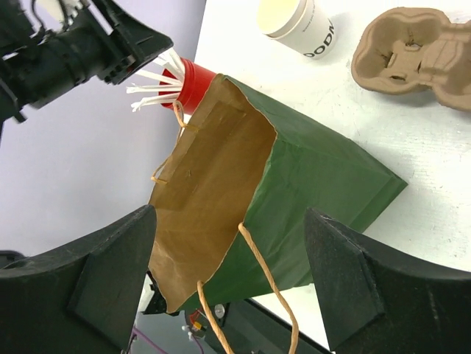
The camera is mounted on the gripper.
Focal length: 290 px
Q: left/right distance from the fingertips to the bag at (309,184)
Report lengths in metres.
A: right: 0.068
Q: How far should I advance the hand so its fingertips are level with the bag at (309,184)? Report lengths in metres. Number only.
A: 0.074
